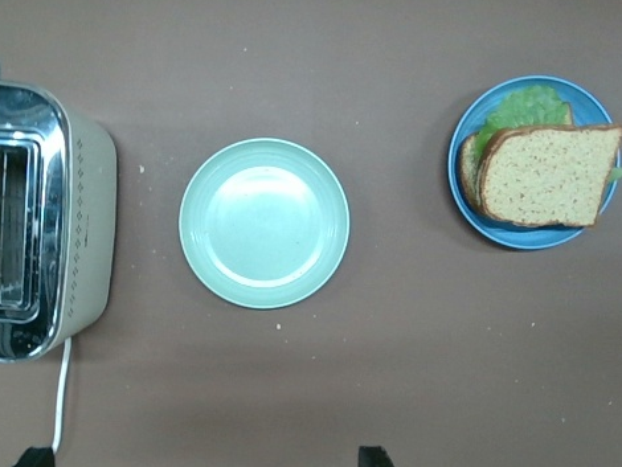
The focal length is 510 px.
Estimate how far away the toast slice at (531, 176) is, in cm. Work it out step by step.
Real size ≈ 14.0 cm
Edge pixels: (478, 177), (608, 175)
Apparent size = √((608 - 478)² + (177 - 175)²) = 130 px
Depth = focal length × real size / apparent size = 510 × 14.0 / 130 = 54.9 cm
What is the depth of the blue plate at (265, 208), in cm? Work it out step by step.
Real size ≈ 19.9 cm
Edge pixels: (179, 223), (348, 223)
Apparent size = 348 - 179 = 169 px
Depth = focal length × real size / apparent size = 510 × 19.9 / 169 = 60.1 cm
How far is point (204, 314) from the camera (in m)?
0.635
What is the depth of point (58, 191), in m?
0.444
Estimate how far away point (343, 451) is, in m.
0.645
